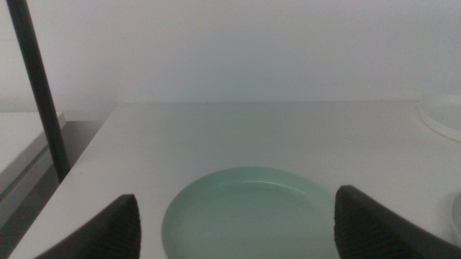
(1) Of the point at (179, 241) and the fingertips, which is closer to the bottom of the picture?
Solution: The point at (179, 241) is closer to the bottom edge than the fingertips.
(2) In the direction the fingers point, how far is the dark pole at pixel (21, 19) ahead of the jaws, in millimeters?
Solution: Something like 278mm.
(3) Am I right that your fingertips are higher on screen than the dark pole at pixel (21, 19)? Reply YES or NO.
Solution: NO.
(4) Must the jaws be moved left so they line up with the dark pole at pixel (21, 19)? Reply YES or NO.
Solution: YES
